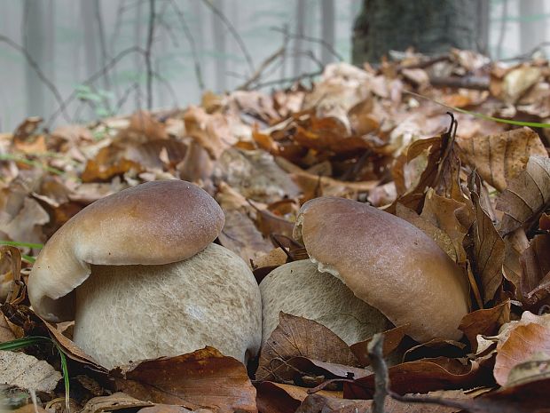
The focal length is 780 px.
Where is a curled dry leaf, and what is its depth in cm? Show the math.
Pixel: (424, 378)
Edge pixels: (344, 387), (490, 369)
Apparent span = √((490 - 344)² + (387 - 369)²) = 147 px
Physical span ≈ 5.6 cm
Depth = focal length × physical span / apparent span = 780 × 5.6 / 147 = 29.7 cm
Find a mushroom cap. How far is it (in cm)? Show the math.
Pixel: (122, 239)
Edge pixels: (28, 285), (209, 196)
Apparent span = √((209 - 28)² + (285 - 196)²) = 202 px
Physical span ≈ 8.4 cm
Depth = focal length × physical span / apparent span = 780 × 8.4 / 202 = 32.4 cm
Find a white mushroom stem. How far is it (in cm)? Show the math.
Pixel: (168, 308)
Edge pixels: (74, 321), (259, 299)
Apparent span = √((259 - 74)² + (321 - 299)²) = 186 px
Physical span ≈ 8.1 cm
Depth = focal length × physical span / apparent span = 780 × 8.1 / 186 = 34.0 cm
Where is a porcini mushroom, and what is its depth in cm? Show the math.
Pixel: (147, 278)
Edge pixels: (37, 258), (259, 296)
Apparent span = √((259 - 37)² + (296 - 258)²) = 225 px
Physical span ≈ 9.6 cm
Depth = focal length × physical span / apparent span = 780 × 9.6 / 225 = 33.3 cm
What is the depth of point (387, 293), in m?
0.31
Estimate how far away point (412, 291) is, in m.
0.31
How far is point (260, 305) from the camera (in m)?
0.36
